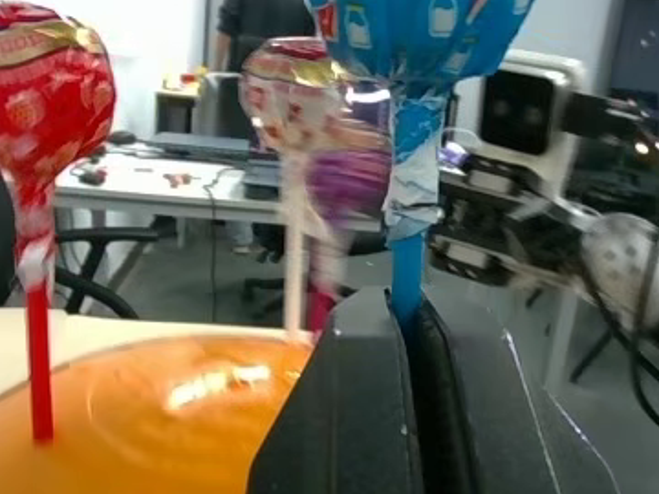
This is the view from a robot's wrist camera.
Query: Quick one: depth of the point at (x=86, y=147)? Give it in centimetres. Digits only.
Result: 14.6
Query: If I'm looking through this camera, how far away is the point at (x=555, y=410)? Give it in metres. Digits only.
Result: 0.069
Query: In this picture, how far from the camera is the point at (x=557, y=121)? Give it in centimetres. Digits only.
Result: 35.4
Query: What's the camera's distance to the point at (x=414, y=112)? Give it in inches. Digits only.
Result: 4.1
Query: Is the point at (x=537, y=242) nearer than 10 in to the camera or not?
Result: No
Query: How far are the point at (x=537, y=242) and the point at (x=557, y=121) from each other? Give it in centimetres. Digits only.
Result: 6.6
